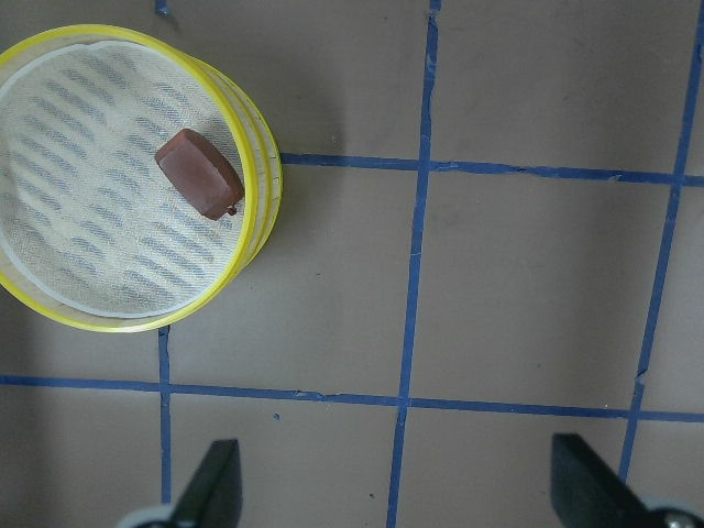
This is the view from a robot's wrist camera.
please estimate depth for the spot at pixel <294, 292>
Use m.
0.501 metres from the camera.
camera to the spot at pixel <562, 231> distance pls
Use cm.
Close to 48.0 centimetres.
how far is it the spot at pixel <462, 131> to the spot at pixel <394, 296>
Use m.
0.167 metres or so.
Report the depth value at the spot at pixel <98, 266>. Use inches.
Roughly 16.2 inches from the viewpoint.
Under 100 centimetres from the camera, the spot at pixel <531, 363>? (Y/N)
Y
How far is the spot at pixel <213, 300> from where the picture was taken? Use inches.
Approximately 19.9 inches.
